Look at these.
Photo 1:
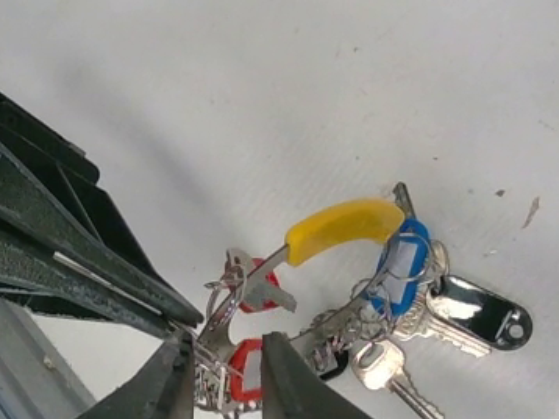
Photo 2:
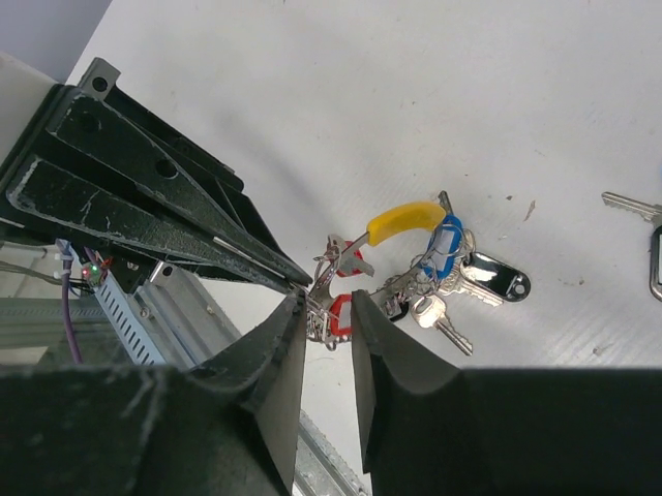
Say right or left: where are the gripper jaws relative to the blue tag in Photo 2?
left
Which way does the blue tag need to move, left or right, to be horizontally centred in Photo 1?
left
